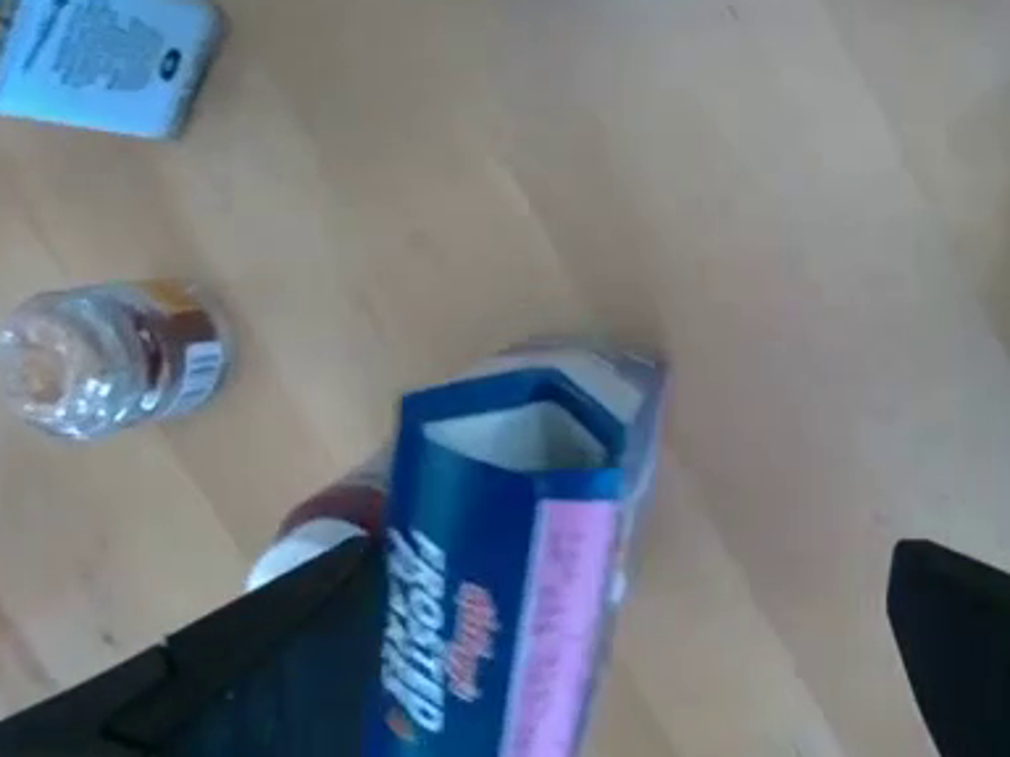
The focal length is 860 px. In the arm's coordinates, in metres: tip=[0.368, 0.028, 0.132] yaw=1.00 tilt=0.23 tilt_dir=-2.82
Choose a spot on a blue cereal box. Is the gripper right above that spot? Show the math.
Blue cereal box: pixel (527, 440)
Where the gripper would land: (695, 392)
Offset right in the picture: about -0.021 m
Offset up in the picture: about 0.013 m (measured parallel to the ground, though from here the point appears below the landing spot)
Picture right, in the arm's axes = (cos(yaw), sin(yaw)) = (cos(1.00), sin(1.00)) = (0.540, 0.841)
Picture up, in the arm's axes = (-sin(yaw), cos(yaw)) = (-0.841, 0.540)
Move = offset right * picture right + offset up * picture up = -0.021 * (0.540, 0.841) + 0.013 * (-0.841, 0.540) = (-0.022, -0.011) m
Goal = tip + move = (0.368, 0.028) + (-0.022, -0.011) = (0.346, 0.017) m
Distance to move = sqrt((-0.022)^2 + (-0.011)^2) = 0.025 m
Lined up (within 0.02 m)? 0.025 >= 0.02, so no
